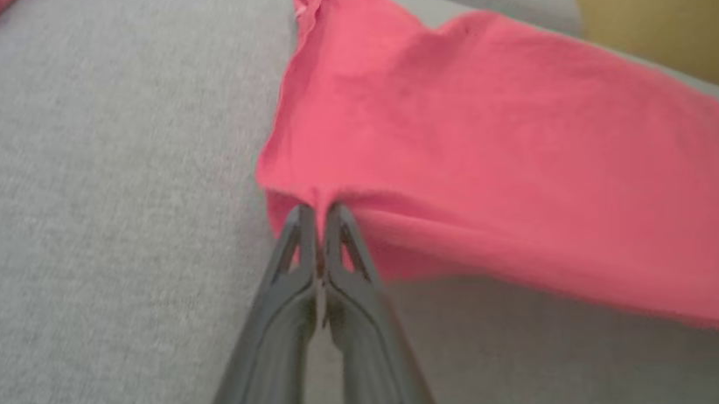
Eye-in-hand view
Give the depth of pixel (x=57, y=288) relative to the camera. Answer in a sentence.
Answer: Pixel (x=57, y=288) appears at a camera distance of 6.2 in.
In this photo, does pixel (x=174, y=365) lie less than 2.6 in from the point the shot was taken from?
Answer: nope
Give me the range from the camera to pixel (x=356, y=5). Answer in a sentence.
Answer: The distance from the camera to pixel (x=356, y=5) is 11.5 in.
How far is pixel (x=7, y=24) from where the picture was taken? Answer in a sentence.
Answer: The estimated depth of pixel (x=7, y=24) from the camera is 8.6 in.
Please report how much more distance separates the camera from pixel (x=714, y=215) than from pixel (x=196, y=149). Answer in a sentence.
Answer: The distance from the camera to pixel (x=714, y=215) exceeds that to pixel (x=196, y=149) by 3.5 in.
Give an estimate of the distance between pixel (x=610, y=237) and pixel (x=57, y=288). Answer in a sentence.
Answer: A string stretched from pixel (x=610, y=237) to pixel (x=57, y=288) would measure 10.9 in.
